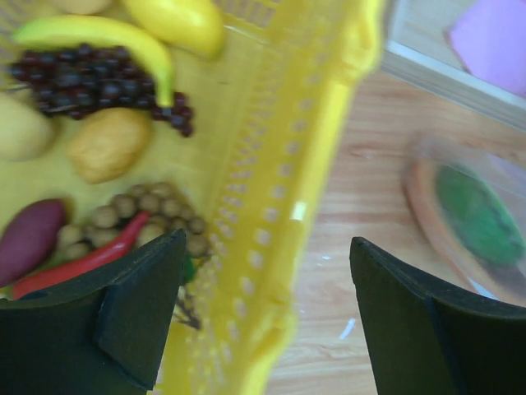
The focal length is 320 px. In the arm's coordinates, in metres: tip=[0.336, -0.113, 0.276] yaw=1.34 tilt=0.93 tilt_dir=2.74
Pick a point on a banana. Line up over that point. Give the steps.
Banana: at (57, 32)
Where the gripper would land: (233, 225)
Error right in the image ≈ -0.177 m
Error up in the image ≈ 0.192 m
Image right, in the arm's axes = (cos(yaw), sin(yaw)) = (cos(1.34), sin(1.34)) = (0.229, 0.973)
Image up, in the arm's axes = (-sin(yaw), cos(yaw)) = (-0.973, 0.229)
Move = error right * image right + error up * image up = -0.177 * (0.229, 0.973) + 0.192 * (-0.973, 0.229) = (-0.227, -0.128) m
Target = tip + move = (0.336, -0.113) + (-0.227, -0.128) = (0.109, -0.241) m
Length of the move = sqrt((-0.227)^2 + (-0.128)^2) = 0.261 m
Lined up before moving (within 0.02 m)? 0.261 >= 0.02, so no
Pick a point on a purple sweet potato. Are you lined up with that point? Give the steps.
Purple sweet potato: at (28, 240)
Where the gripper would land: (233, 225)
Error right in the image ≈ -0.193 m
Error up in the image ≈ -0.020 m
Image right, in the arm's axes = (cos(yaw), sin(yaw)) = (cos(1.34), sin(1.34)) = (0.229, 0.973)
Image up, in the arm's axes = (-sin(yaw), cos(yaw)) = (-0.973, 0.229)
Move = error right * image right + error up * image up = -0.193 * (0.229, 0.973) + (-0.020) * (-0.973, 0.229) = (-0.025, -0.192) m
Target = tip + move = (0.336, -0.113) + (-0.025, -0.192) = (0.311, -0.305) m
Length of the move = sqrt((-0.025)^2 + (-0.192)^2) = 0.194 m
Lined up (within 0.02 m)? 0.194 >= 0.02, so no
